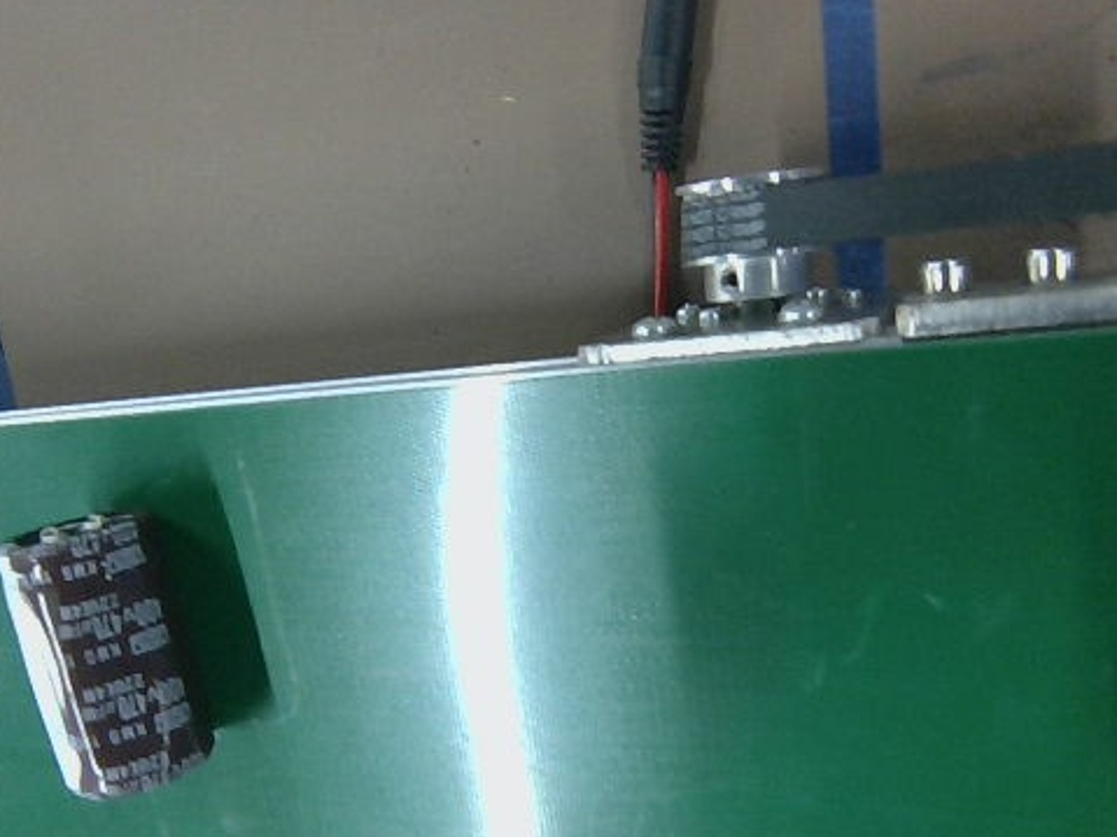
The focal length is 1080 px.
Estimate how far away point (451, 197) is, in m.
0.251
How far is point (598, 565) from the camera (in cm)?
19.3
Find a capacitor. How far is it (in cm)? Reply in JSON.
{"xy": [82, 579], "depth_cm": 21.1}
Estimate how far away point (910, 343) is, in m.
0.164
